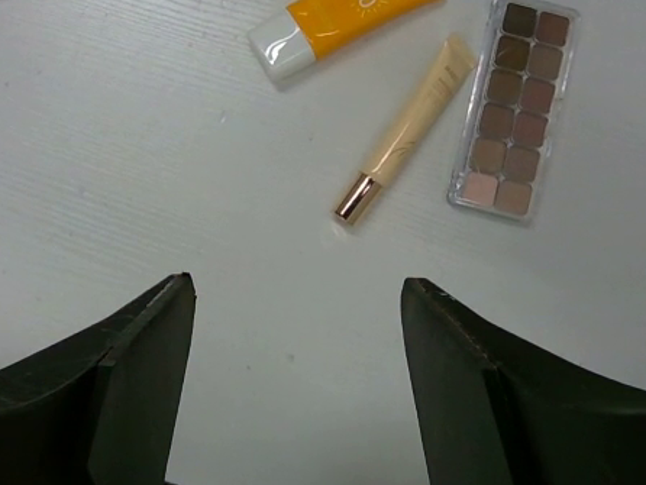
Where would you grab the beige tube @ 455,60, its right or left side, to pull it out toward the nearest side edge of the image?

right

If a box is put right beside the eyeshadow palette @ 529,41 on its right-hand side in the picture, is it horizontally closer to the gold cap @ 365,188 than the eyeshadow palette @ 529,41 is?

no

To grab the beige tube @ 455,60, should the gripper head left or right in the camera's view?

right

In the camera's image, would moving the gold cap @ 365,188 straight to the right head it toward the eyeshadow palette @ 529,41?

yes

